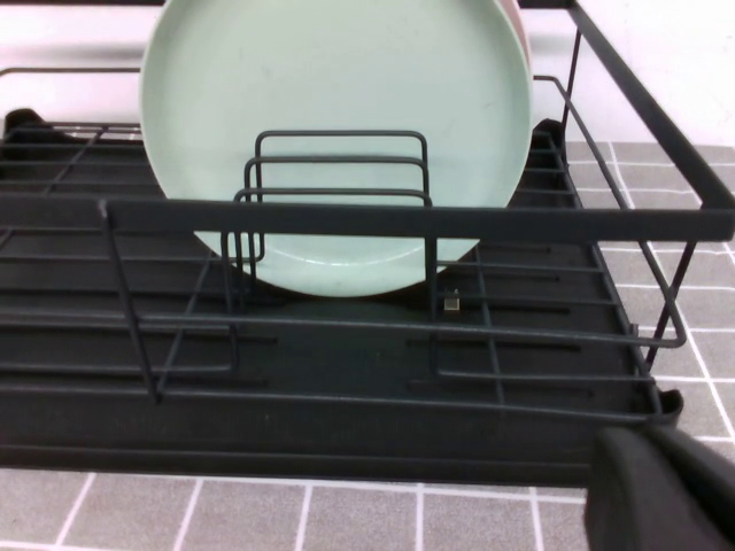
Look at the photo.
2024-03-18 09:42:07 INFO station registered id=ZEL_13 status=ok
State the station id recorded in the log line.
ZEL_13
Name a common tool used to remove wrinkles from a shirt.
A clothes iron
Point [218, 385] — depth? Use mm.
325
Q: distance between the plate seen at [334, 103] and point [592, 308]? Use mm.
176
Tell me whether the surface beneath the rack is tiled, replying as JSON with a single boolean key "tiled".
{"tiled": true}
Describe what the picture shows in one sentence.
A pale green plate stands upright in a black wire dish rack on a grey tiled surface, with a bit of something pink showing behind it.
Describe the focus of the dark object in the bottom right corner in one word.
Blurry
